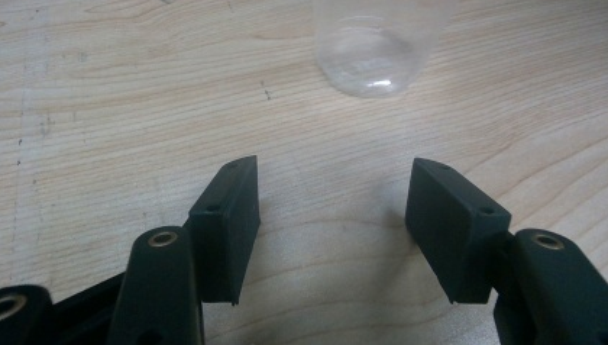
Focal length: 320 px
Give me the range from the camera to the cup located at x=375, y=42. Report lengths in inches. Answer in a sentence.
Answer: The cup located at x=375, y=42 sits 6.0 inches from the camera.
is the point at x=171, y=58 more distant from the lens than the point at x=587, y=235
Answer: Yes.
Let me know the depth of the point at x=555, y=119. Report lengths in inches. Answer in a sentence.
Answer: The distance between the camera and the point at x=555, y=119 comes out to 5.2 inches.
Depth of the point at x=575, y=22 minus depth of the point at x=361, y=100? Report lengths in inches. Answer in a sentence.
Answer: The camera's distance to the point at x=575, y=22 is greater than its distance to the point at x=361, y=100 by 1.1 inches.
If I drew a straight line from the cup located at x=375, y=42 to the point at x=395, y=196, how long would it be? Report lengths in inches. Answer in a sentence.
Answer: Taking depth into account, the cup located at x=375, y=42 and the point at x=395, y=196 are 3.2 inches apart.
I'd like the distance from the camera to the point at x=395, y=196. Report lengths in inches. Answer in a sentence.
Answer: Measured from the camera, the point at x=395, y=196 is 4.5 inches away.
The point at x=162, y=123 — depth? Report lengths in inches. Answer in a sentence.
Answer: The distance between the camera and the point at x=162, y=123 comes out to 5.1 inches.
